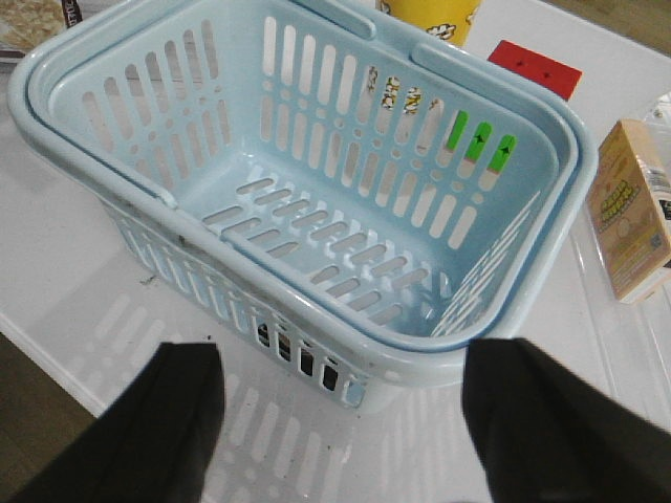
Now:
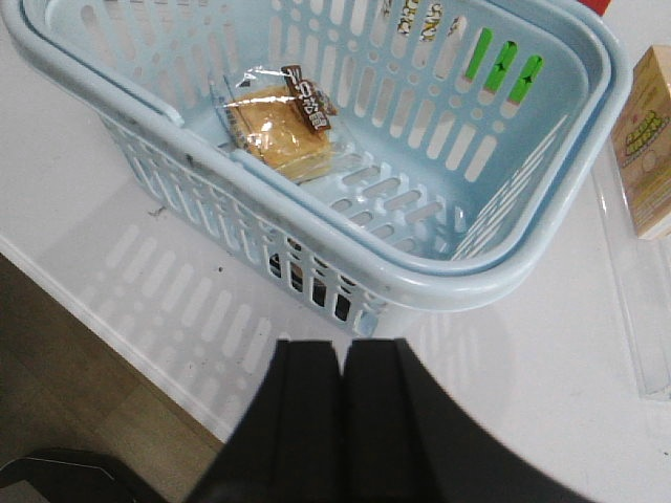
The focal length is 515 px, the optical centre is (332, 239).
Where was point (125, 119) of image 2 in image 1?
[121, 202]
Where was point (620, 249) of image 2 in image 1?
[601, 313]
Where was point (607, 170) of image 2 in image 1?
[584, 234]
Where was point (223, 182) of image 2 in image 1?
[213, 261]
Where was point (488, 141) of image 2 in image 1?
[469, 212]
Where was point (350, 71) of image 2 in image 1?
[337, 145]
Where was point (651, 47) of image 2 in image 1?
[619, 122]
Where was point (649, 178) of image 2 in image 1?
[625, 244]
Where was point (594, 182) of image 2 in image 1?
[573, 245]
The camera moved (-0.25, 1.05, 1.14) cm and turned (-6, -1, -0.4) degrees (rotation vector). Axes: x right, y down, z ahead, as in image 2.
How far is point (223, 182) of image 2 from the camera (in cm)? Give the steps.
In image 1: (213, 261)
Lens distortion: small
Without the rotation = (213, 261) rotated by (6, 1, 0.4) degrees = (222, 206)
Disparity in y = 206 − 182 = 24 px
Pixels from centre = 206 − 239 = -33 px
Depth = (focal length × move down − pixels from centre × move ahead) / disparity = (515 × 1.05 − (-33) × 1.14) / 24 = (540.75 − (-37.62)) / 24 = 578.37 / 24 = 24.1 cm
